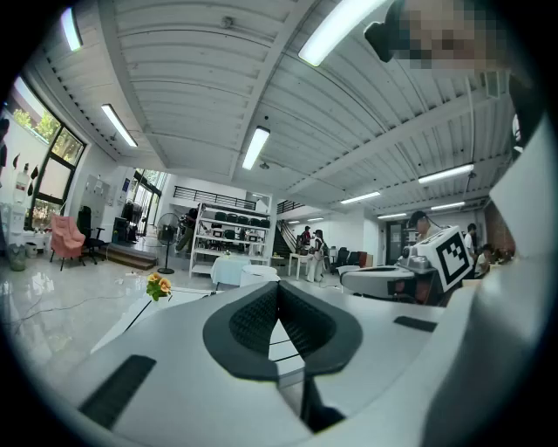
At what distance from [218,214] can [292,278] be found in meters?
2.786

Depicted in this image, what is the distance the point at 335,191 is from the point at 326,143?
2107mm

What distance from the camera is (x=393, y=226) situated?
4443mm

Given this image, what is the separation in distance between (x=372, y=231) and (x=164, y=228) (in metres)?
6.893

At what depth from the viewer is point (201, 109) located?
1.448 metres

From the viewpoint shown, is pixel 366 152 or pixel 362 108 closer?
pixel 362 108

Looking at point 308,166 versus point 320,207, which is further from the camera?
point 320,207

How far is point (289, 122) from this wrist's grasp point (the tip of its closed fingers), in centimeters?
221.6

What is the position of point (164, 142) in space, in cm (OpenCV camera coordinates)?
(-247.7, -169.5, 209.5)

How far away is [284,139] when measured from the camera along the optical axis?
6.825 feet

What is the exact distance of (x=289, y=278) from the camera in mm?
3654

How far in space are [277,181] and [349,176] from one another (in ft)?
6.377

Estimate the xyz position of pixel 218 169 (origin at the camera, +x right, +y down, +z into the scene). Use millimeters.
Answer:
(-1625, -1385, 3319)

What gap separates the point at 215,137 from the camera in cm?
209.1

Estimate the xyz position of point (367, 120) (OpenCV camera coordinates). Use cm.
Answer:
(126.6, -140.8, 136.5)

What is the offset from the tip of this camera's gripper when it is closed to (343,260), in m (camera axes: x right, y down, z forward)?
(2.519, 1.492, 4.459)

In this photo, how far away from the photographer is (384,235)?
186.55 inches

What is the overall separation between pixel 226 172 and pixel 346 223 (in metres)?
4.616

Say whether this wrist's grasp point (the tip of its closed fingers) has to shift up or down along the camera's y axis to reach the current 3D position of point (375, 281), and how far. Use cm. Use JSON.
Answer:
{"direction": "down", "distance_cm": 2.7}

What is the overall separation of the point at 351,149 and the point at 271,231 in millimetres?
2876

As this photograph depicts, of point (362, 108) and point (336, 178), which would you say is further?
point (336, 178)

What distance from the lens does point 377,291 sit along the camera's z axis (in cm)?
13.5

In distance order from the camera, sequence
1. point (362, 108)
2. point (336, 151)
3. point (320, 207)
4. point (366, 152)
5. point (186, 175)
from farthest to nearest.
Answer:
1. point (320, 207)
2. point (186, 175)
3. point (336, 151)
4. point (366, 152)
5. point (362, 108)

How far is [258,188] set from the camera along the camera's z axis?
3989mm

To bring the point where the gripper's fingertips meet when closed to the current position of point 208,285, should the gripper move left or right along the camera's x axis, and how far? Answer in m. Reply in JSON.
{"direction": "left", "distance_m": 1.436}

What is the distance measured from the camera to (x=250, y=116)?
1.457 meters

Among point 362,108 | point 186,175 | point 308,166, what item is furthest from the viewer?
point 186,175
